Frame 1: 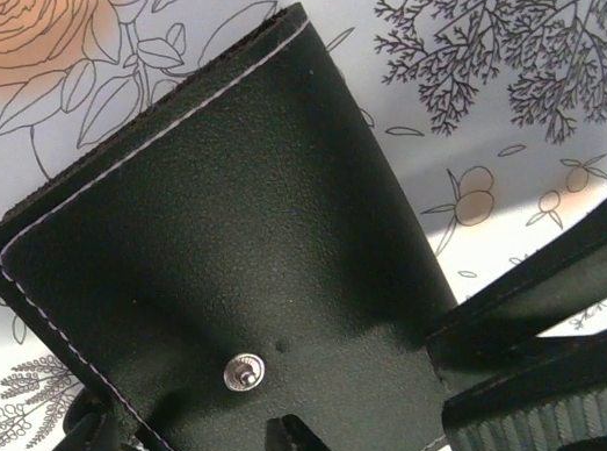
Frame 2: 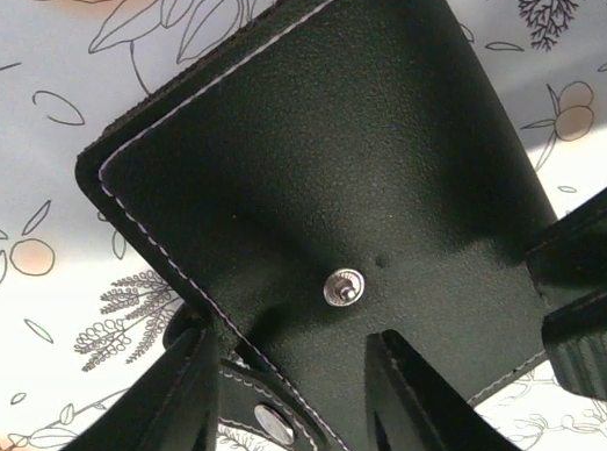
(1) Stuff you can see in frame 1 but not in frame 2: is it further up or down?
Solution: up
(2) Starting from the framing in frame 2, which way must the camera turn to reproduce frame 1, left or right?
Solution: right
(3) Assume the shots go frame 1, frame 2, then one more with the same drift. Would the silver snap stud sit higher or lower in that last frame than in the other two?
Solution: higher
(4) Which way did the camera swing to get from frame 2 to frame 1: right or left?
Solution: right
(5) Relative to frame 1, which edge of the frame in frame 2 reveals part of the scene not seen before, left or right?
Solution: left
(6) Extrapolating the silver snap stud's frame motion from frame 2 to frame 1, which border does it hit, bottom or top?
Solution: bottom
